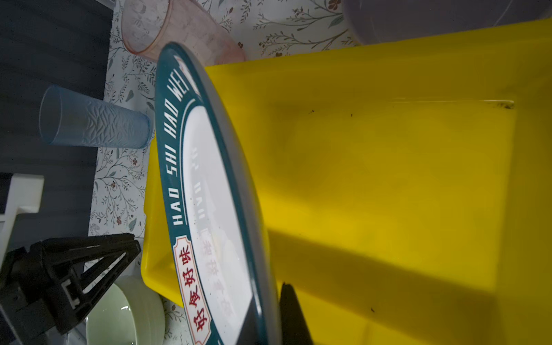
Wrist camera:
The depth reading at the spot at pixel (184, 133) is 16.8 cm.
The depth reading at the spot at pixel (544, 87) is 16.1 cm.
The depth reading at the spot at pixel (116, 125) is 38.6 cm.
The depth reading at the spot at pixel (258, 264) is 6.3 cm.
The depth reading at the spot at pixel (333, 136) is 26.5 cm.
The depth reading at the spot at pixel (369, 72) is 17.6 cm.
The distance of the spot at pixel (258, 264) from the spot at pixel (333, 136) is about 22.3 cm.
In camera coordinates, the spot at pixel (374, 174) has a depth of 24.4 cm.
